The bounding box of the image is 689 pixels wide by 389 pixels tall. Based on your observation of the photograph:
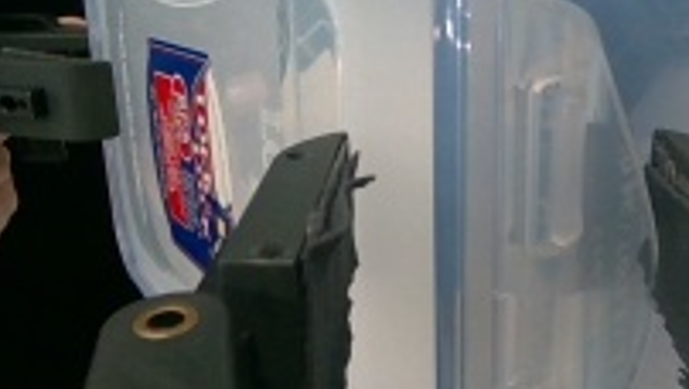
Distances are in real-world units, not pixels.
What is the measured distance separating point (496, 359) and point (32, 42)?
0.244 meters

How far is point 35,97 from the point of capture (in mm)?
230

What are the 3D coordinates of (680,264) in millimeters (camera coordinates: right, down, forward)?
(39, 8, 84)

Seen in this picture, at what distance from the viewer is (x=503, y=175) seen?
0.274 ft

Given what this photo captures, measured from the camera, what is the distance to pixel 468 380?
0.090m

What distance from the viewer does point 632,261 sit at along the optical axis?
3.80 inches

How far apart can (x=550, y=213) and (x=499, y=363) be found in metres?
0.019

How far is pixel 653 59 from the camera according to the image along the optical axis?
98 mm

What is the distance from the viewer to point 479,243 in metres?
0.085

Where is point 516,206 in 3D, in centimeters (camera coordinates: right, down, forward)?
(2.0, 0.1, 8.5)

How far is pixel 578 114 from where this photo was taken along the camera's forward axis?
85 mm

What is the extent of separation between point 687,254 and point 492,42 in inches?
1.31

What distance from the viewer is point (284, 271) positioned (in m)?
0.070

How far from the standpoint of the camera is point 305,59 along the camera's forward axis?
0.138 metres

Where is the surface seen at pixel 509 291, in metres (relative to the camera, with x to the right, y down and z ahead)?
(0.020, 0.012, 0.087)

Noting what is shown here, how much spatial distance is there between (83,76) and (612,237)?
0.580 ft

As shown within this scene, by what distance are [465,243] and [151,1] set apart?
16.1 cm
